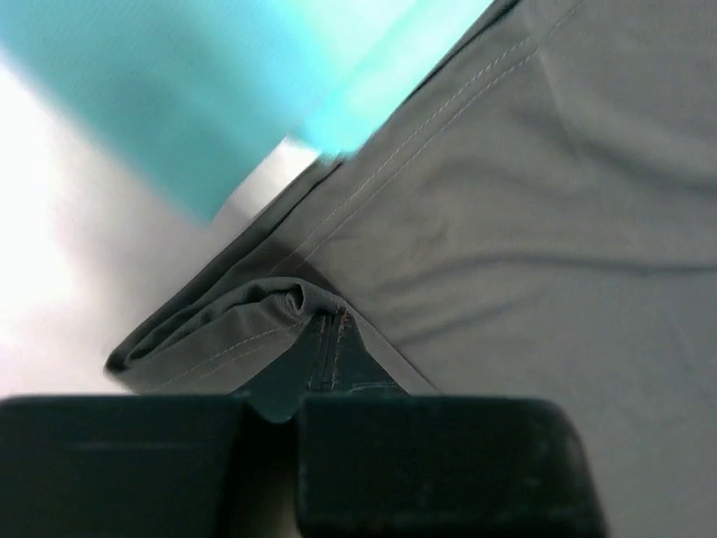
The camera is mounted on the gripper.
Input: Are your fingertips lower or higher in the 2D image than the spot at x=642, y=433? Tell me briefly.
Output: The fingertips are higher in the 2D image.
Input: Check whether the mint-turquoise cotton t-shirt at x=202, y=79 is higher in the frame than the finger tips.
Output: Yes.
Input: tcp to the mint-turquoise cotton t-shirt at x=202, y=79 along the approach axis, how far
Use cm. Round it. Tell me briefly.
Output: Around 2 centimeters to go.
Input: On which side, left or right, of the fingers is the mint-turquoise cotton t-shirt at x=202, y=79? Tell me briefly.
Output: Left, that's it.
